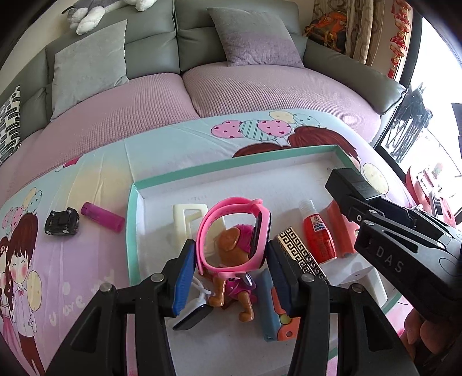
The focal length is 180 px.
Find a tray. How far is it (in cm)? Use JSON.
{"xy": [223, 345], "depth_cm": 12.0}
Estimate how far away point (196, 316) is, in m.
0.12
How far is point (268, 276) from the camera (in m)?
0.14
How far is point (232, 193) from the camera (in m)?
0.21
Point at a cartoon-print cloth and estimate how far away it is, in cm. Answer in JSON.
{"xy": [85, 253], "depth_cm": 15.9}
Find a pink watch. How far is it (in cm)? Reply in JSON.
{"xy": [233, 205], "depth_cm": 13.1}
